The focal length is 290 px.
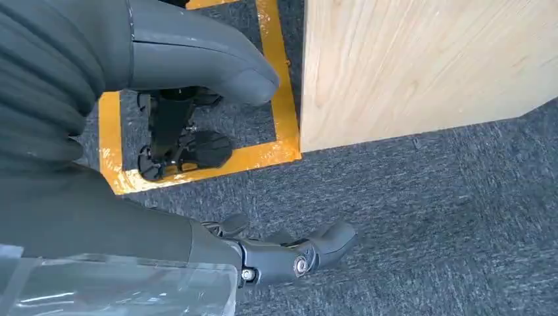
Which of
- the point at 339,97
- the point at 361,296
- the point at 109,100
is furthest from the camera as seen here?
the point at 109,100

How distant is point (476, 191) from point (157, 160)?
30.78 inches

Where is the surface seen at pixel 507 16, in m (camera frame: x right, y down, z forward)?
(0.272, -0.171, 0.337)

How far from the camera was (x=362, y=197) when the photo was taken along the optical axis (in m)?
0.701

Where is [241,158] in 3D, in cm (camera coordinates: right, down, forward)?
(-9.9, -0.3, 74.8)

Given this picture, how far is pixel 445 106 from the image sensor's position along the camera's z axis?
1.909 ft

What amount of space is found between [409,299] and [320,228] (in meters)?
0.252

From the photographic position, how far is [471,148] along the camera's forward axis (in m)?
0.712

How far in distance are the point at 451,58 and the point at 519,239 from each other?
51.5 cm

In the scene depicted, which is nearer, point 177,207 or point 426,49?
point 426,49

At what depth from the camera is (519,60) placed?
0.444m

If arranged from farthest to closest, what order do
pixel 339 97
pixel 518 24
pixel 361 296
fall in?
pixel 361 296 → pixel 339 97 → pixel 518 24

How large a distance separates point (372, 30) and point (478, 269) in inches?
24.32

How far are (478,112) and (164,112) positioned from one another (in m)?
0.671

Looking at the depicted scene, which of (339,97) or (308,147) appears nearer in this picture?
(339,97)

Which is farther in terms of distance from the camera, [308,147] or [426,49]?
[308,147]

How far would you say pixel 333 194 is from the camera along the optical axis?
708 millimetres

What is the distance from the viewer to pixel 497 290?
63.0 centimetres

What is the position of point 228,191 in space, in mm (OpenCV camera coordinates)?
(-129, 82, 730)

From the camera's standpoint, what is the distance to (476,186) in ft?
2.260

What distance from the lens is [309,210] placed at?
0.704 meters

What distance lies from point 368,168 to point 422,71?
1.072 ft

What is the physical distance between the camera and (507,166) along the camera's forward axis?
695mm
